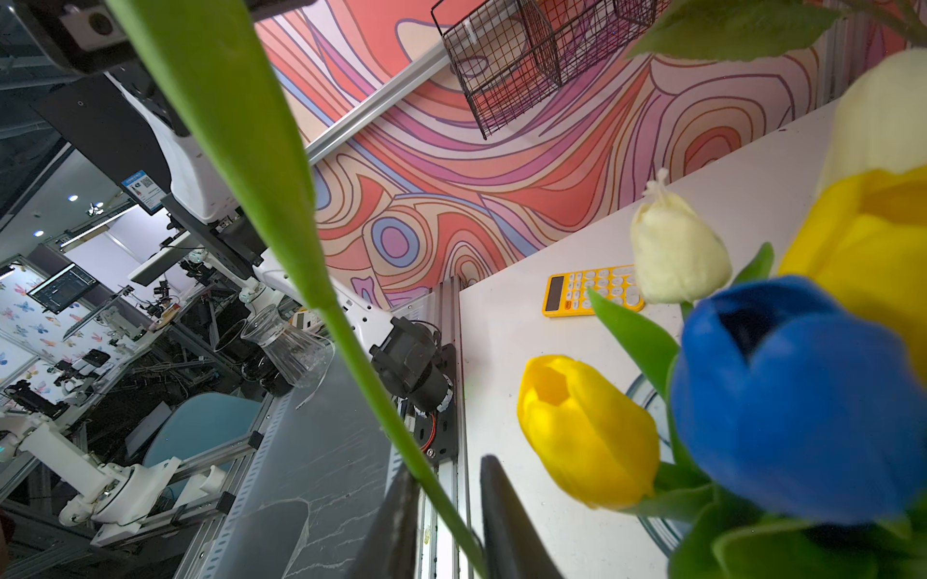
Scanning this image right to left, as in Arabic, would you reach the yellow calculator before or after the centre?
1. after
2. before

2.

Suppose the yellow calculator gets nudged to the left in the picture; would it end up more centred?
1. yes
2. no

1.

